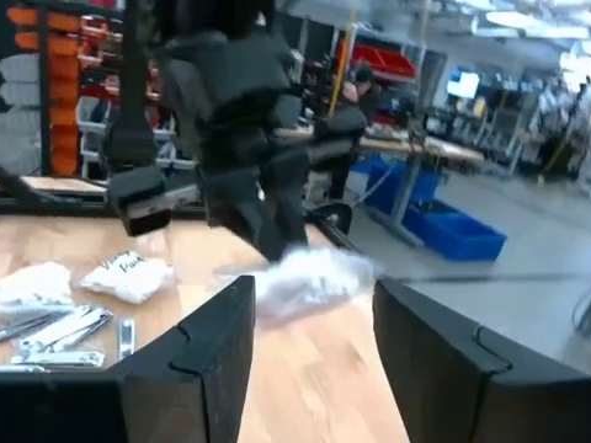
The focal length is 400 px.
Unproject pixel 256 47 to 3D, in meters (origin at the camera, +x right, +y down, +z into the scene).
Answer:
(-0.023, -0.100, 0.228)

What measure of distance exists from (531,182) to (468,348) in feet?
21.166

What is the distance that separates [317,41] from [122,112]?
15.216ft

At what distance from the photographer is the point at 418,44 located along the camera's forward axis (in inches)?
210.51

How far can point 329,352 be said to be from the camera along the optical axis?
1.489 ft

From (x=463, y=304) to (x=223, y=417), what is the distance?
104.11 inches

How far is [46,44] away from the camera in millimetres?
2117

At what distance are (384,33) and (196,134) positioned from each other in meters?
5.630

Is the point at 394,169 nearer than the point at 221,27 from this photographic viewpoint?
No

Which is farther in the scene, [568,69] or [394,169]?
[568,69]

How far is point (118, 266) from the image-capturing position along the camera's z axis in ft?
1.587

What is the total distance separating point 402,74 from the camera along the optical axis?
4344 millimetres

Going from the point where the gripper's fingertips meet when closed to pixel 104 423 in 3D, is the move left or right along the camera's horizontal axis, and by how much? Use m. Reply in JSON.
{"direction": "left", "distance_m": 0.021}

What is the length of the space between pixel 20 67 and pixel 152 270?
7.727ft

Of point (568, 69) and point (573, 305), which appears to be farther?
point (568, 69)

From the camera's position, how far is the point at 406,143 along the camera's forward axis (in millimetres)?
2872

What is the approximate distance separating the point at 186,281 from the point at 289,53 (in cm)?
37.2

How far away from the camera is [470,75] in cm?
544.1

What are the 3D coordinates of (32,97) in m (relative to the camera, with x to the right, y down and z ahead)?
(-1.549, -0.728, 2.235)

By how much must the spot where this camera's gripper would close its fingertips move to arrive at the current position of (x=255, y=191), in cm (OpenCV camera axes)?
(-3.0, -3.8, 14.6)

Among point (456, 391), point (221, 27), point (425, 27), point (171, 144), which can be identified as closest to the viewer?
point (456, 391)

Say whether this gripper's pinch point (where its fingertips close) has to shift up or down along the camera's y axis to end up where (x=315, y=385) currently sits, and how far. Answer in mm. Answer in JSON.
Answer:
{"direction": "down", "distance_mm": 147}

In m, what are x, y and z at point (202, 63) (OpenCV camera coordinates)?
(-0.056, -0.095, 0.235)

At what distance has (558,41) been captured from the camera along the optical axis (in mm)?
5266

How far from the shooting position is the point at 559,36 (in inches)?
206.44

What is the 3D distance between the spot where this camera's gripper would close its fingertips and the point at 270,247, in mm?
142

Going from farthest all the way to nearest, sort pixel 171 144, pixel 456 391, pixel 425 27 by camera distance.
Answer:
1. pixel 425 27
2. pixel 171 144
3. pixel 456 391
